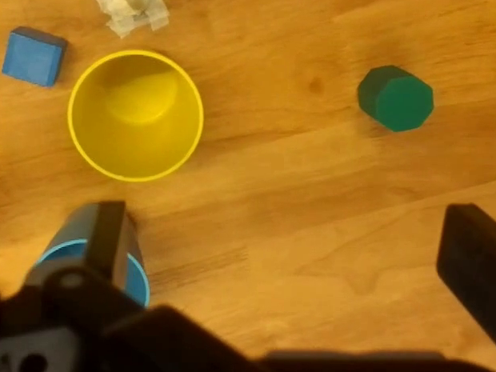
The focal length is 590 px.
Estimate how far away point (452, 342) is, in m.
0.49
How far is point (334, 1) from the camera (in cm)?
40.0
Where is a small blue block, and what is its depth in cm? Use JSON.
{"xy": [35, 50], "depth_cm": 37.7}
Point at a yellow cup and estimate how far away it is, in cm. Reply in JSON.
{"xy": [134, 100], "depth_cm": 41.8}
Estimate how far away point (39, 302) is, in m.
0.11
